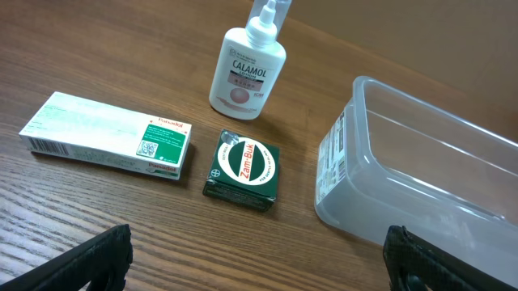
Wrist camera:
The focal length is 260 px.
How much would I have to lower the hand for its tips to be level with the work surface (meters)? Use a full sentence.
The fingertips are 0.124m off the work surface.
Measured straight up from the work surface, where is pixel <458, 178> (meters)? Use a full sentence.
Measured up from the work surface, pixel <458, 178> is at 0.030m.
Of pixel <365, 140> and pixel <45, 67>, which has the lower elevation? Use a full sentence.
The one that's lower is pixel <45, 67>.
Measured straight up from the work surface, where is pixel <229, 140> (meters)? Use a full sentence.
Pixel <229, 140> is 0.025m above the work surface.
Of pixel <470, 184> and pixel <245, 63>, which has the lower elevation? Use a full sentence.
The one that's lower is pixel <470, 184>.
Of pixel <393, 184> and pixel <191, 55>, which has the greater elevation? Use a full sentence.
The one that's higher is pixel <393, 184>.
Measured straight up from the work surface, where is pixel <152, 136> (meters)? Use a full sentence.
Pixel <152, 136> is 0.029m above the work surface.
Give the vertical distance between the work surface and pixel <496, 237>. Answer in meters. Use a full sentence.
Pixel <496, 237> is 0.085m above the work surface.
